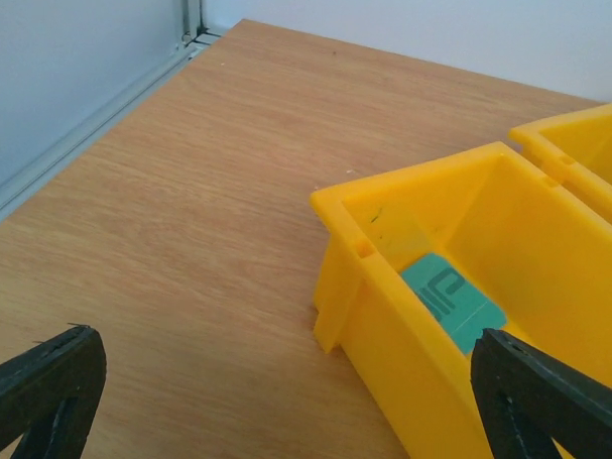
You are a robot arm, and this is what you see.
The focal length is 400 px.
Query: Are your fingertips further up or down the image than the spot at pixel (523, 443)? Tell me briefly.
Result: The fingertips are further up in the image.
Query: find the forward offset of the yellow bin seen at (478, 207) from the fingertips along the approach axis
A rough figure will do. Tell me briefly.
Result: Estimated 129 mm.
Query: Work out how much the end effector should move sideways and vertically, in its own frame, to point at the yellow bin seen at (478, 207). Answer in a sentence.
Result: To line the gripper up with the yellow bin seen at (478, 207) in its own frame, it should move 104 mm to the right and 20 mm down.
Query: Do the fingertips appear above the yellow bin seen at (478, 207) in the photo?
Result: No.
